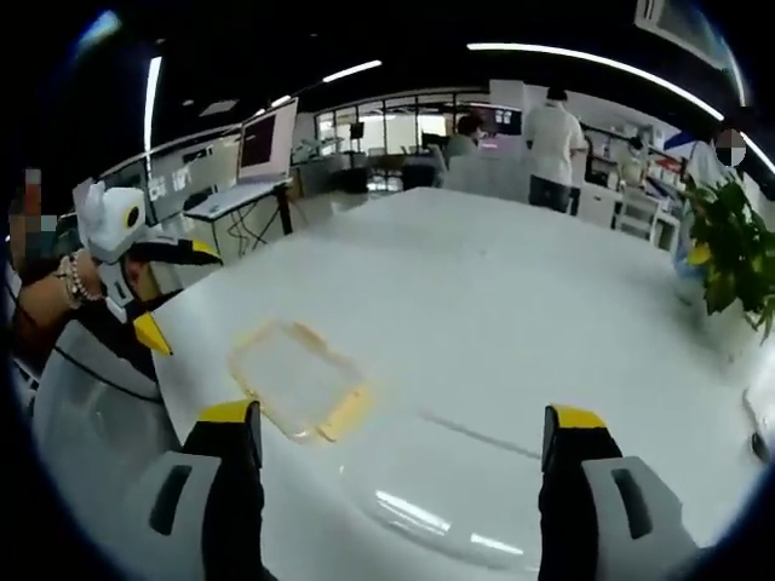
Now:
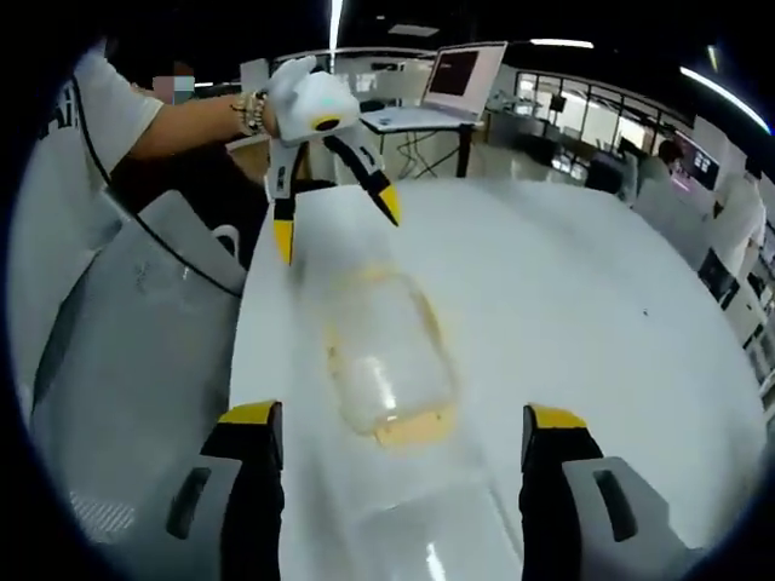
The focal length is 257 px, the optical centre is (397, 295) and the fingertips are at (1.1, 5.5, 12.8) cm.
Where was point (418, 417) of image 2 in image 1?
[345, 402]
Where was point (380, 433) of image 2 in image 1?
[324, 429]
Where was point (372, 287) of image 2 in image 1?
[255, 345]
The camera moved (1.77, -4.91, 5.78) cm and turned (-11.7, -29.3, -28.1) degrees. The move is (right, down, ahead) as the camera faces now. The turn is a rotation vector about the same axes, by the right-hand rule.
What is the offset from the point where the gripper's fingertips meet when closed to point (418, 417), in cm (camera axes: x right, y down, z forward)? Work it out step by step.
Match in image 1: (345, 402)
Lens distortion: small
Without the rotation = (345, 402) rotated by (11.7, 29.3, 28.1) degrees = (444, 342)
Parallax in y = 342 − 417 = -75 px
Pixels from centre = 342 − 295 = 47 px
Depth = (focal length × move down − pixels from centre × move ahead) / parallax = (257 × (-4.91) − 47 × 5.78) / (-75) = (-1261.87 − 271.66) / (-75) = -1533.53 / (-75) = 20.4 cm
Right of the camera ≈ 1.8 cm
Down from the camera ≈ 10.6 cm
From the fingertips = (right, down, depth) − fingertips = (1.8, 10.6, 20.4) − (1.1, 5.5, 12.8) = (0.7, 5.1, 7.6) cm
If I closed now, would that point be between the fingertips? no
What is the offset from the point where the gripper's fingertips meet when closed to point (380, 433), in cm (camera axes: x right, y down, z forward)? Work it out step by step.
Match in image 1: (324, 429)
Lens distortion: large, but it has little effect on this depth
Without the rotation = (324, 429) rotated by (11.7, 29.3, 28.1) degrees = (418, 350)
Parallax in y = 350 − 433 = -83 px
Pixels from centre = 350 − 295 = 55 px
Depth = (focal length × move down − pixels from centre × move ahead) / parallax = (257 × (-4.91) − 55 × 5.78) / (-83) = (-1261.87 − 317.9) / (-83) = -1579.77 / (-83) = 19.0 cm
Right of the camera ≈ -1.4 cm
Down from the camera ≈ 11.5 cm
From the fingertips = (right, down, depth) − fingertips = (-1.4, 11.5, 19.0) − (1.1, 5.5, 12.8) = (-2.5, 6.0, 6.2) cm
If I closed now, would that point be between the fingertips? no
